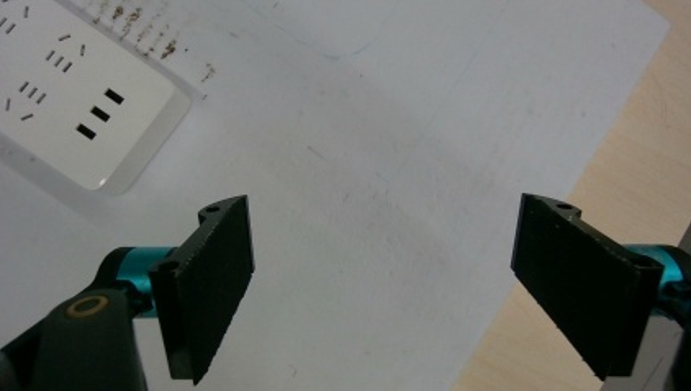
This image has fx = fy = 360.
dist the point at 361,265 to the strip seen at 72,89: 8.7 inches
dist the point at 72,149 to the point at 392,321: 9.5 inches
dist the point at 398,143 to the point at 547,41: 6.1 inches
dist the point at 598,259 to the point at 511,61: 10.2 inches
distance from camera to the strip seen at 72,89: 8.7 inches
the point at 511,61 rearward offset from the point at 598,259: 8.4 inches
